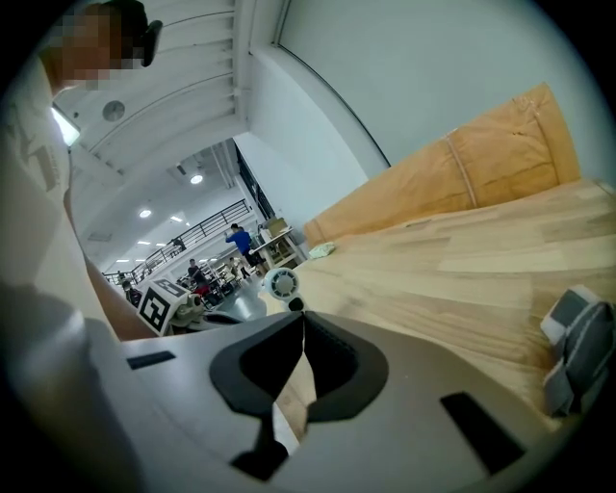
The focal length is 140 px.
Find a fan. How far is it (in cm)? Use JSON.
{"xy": [282, 284], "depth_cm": 25.8}
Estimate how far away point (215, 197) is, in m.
4.99
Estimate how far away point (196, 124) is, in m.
1.34
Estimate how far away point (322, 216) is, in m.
1.29
